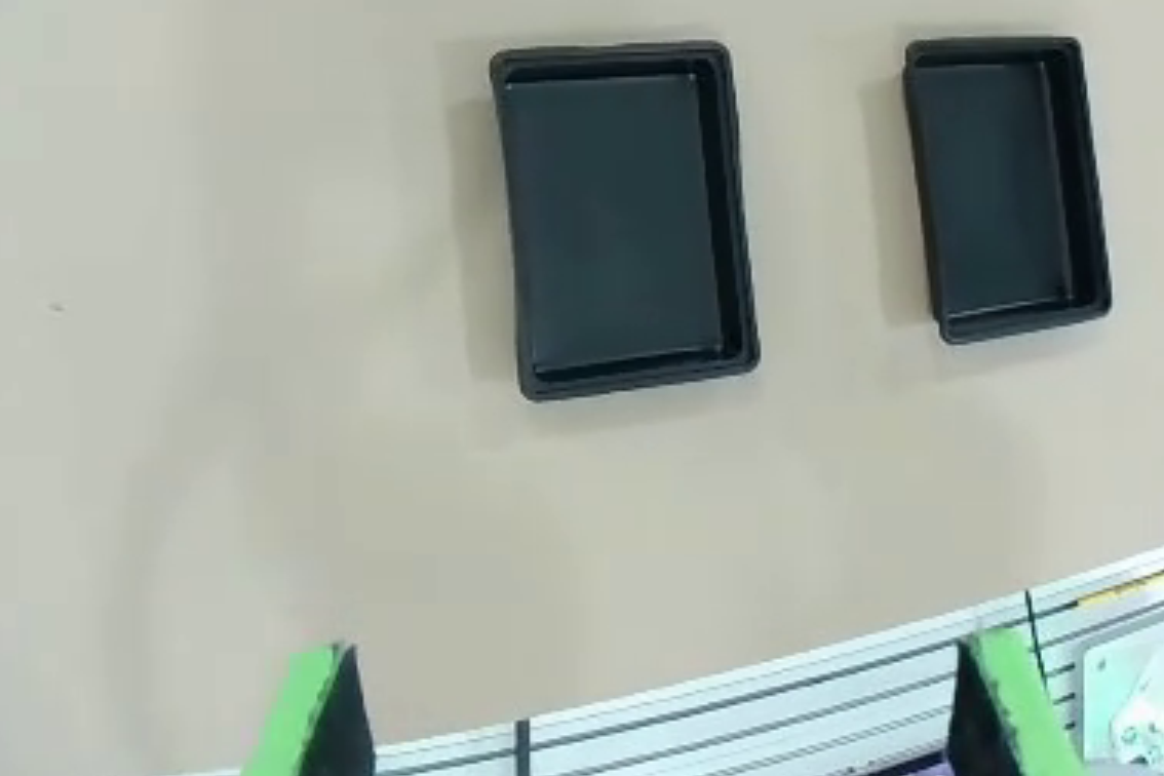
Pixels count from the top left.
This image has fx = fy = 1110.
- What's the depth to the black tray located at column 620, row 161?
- approx. 25 in
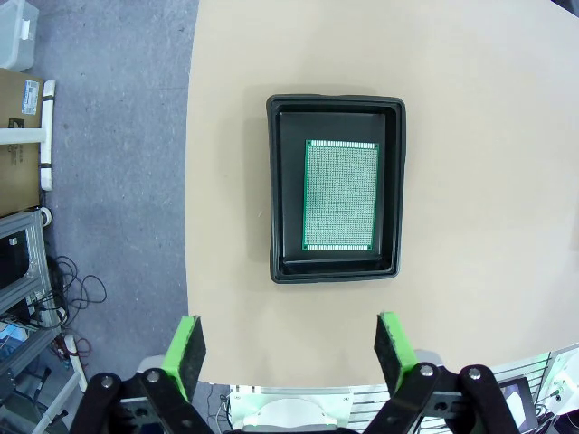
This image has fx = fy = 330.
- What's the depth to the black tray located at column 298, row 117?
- approx. 13 in
